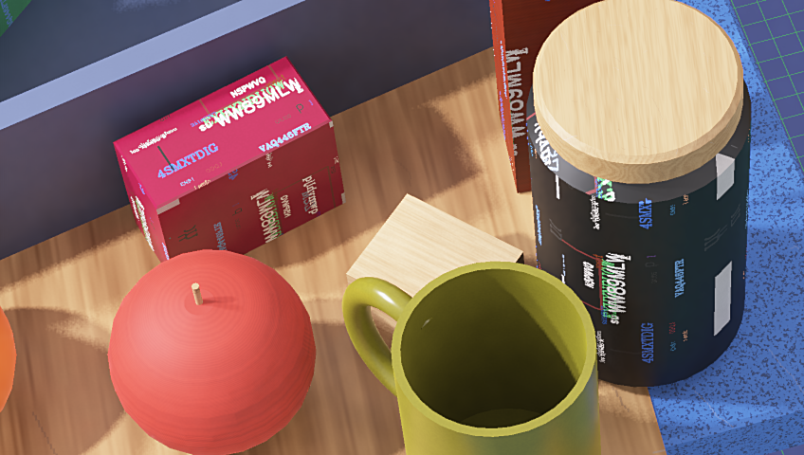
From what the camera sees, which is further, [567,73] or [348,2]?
[348,2]

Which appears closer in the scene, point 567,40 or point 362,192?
point 567,40

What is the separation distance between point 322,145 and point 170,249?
68 millimetres

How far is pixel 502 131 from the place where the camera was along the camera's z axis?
1115mm

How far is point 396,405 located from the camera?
1.051 metres

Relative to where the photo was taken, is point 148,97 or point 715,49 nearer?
point 715,49

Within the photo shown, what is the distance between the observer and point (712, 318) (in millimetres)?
1018

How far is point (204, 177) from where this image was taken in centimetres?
104.7

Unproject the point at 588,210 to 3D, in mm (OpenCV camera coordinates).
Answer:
(61, -5, 955)

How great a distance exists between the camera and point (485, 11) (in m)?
1.118

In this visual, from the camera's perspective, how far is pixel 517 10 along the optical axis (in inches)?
39.61

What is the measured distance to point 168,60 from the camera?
1054 millimetres

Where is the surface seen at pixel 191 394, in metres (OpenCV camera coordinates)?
(-0.072, 0.057, 0.996)

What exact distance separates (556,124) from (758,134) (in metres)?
0.187

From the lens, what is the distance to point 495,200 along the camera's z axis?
1097 mm

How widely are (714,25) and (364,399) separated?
199 mm

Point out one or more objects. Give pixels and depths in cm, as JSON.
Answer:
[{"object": "box", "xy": [233, 166], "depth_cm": 104.9}]

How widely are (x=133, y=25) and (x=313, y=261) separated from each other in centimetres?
13.6
